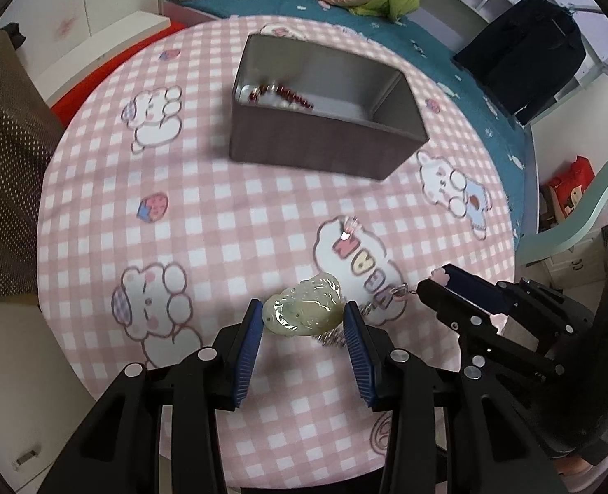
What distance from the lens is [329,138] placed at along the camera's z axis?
16.2cm

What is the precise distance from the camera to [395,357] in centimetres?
7.6

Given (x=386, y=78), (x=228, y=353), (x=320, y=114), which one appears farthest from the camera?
(x=386, y=78)

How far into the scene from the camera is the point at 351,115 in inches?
9.07

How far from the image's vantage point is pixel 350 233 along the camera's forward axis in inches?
7.82

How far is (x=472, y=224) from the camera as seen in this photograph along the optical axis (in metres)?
0.24

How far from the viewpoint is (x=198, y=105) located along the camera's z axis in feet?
0.63

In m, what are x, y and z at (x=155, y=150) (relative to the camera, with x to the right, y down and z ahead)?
(-0.123, -0.080, 0.172)

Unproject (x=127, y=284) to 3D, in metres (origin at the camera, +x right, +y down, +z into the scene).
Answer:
(-0.123, 0.026, 0.145)

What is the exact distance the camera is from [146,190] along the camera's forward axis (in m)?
0.16

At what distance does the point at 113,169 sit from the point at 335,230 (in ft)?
0.63

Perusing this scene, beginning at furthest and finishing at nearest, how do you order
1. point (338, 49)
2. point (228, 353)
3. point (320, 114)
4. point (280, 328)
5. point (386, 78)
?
point (386, 78)
point (338, 49)
point (320, 114)
point (280, 328)
point (228, 353)

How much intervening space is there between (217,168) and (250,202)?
0.130ft

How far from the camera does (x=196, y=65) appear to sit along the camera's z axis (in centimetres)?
20.2

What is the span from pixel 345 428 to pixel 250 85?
12.35 inches

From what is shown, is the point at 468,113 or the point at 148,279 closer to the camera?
the point at 148,279

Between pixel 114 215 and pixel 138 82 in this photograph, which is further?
pixel 138 82

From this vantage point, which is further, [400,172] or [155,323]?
[400,172]

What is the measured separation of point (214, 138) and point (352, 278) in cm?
15.9

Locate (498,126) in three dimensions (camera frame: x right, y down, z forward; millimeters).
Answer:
(993, -608, 890)

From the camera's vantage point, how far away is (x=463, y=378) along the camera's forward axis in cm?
6.1

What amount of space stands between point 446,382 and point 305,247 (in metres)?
0.14

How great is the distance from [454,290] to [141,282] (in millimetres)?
218
